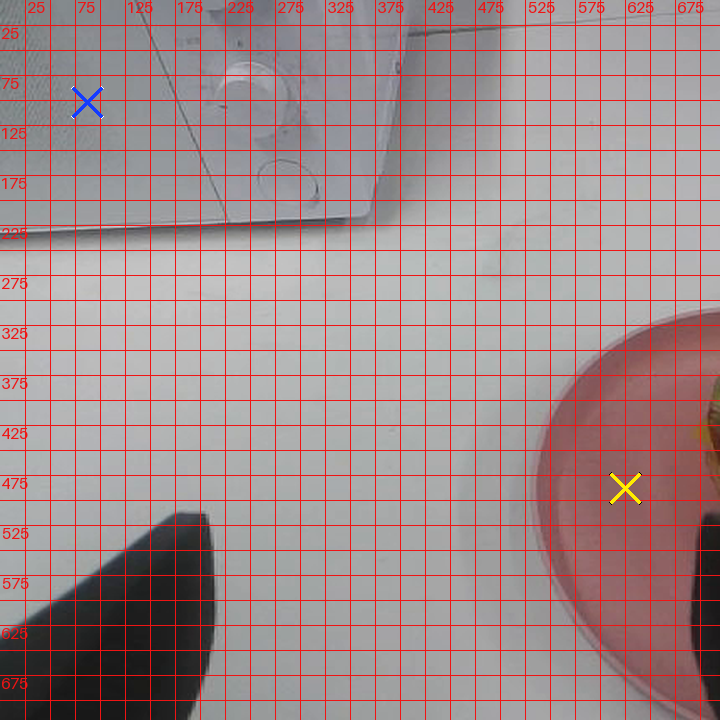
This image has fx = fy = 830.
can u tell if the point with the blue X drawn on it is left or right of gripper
Compared with the jaws, the point with the blue X drawn on it is off to the left.

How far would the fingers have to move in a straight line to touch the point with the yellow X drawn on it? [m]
Right now, the point with the yellow X drawn on it is 0.277 meters from the gripper tips.

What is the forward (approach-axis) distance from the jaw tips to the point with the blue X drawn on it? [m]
The forward distance from the fingertips along the gripper's pointing direction to the point with the blue X drawn on it is 0.398 meters.

